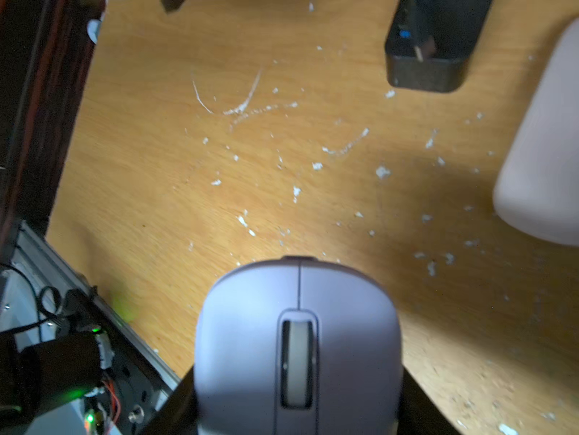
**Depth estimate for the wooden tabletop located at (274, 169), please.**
212 millimetres

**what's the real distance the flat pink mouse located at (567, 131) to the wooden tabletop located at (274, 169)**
176 millimetres

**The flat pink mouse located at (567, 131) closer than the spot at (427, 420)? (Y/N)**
N

